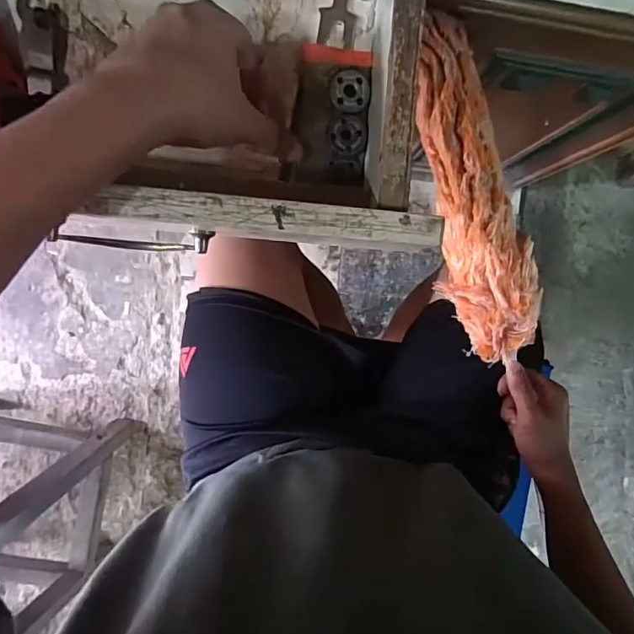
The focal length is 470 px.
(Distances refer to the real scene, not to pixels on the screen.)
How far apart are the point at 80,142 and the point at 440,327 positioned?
44.7 centimetres

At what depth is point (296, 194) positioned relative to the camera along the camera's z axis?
337 millimetres

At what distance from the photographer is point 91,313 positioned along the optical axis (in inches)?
44.99

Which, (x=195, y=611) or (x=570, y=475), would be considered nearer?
(x=195, y=611)

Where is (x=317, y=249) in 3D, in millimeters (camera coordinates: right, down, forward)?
(7, -158, 1117)

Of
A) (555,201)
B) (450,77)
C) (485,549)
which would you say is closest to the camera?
(485,549)

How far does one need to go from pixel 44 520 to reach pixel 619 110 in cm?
139.4

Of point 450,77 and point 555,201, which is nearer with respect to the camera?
point 450,77

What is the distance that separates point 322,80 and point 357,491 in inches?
12.12

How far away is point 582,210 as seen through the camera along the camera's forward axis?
43.52 inches

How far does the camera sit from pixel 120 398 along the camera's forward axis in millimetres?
1166

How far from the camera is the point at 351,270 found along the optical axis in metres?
1.095

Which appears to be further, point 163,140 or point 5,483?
point 5,483

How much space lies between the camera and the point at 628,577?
3.869 feet

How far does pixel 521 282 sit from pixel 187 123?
1.105 feet

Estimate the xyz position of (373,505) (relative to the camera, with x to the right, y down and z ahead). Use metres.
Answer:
(0.043, 0.137, 0.340)

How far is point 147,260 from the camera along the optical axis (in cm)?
112.8

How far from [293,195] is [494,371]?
341 mm

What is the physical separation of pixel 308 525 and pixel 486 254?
294mm

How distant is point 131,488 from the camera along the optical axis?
1175 millimetres

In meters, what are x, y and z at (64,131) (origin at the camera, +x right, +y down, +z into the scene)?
(-0.118, -0.088, 0.238)

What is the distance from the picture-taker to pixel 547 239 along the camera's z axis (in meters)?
1.117

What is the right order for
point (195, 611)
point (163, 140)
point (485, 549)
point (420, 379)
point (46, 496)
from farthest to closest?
point (46, 496)
point (420, 379)
point (485, 549)
point (163, 140)
point (195, 611)
